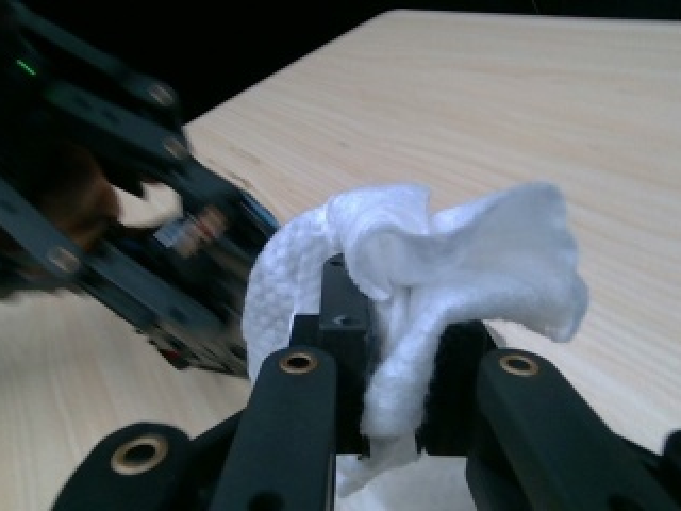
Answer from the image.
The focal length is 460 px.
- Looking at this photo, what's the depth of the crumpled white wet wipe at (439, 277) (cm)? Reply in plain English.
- The estimated depth of the crumpled white wet wipe at (439, 277) from the camera is 8.4 cm.
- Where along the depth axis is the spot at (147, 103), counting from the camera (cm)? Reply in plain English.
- Seen from the camera, the spot at (147, 103) lies at a depth of 15.5 cm.
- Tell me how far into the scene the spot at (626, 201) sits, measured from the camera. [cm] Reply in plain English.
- The spot at (626, 201) is at a depth of 24.8 cm.
